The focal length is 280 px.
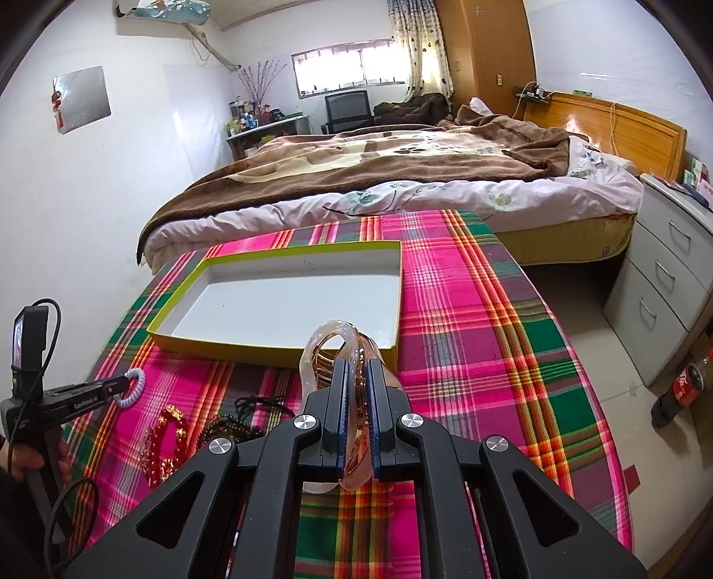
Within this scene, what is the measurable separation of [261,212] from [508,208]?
2.182 ft

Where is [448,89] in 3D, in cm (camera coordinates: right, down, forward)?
(90.3, -200.2, 193.4)

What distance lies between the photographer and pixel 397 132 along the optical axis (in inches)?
61.31

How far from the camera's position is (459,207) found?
2.035ft

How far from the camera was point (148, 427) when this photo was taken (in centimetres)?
18.8

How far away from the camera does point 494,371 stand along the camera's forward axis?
19.3 cm

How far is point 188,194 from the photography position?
0.815 m

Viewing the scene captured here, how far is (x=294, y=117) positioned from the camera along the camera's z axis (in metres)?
2.130

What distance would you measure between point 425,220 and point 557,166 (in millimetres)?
727

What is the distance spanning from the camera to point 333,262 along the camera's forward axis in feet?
1.056

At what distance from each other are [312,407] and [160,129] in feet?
7.140

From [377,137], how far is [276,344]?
1.682 metres

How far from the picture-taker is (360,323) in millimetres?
255

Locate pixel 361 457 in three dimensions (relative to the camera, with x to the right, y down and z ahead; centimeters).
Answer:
(0.3, 7.3, 11.2)

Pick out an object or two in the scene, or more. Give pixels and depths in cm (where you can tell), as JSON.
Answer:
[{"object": "open yellow box", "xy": [268, 345]}, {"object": "cola bottle", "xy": [682, 388]}, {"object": "bed", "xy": [401, 178], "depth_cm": 71.2}]

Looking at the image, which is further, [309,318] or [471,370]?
[309,318]

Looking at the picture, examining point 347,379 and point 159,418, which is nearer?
point 347,379

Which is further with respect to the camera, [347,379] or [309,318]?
[309,318]
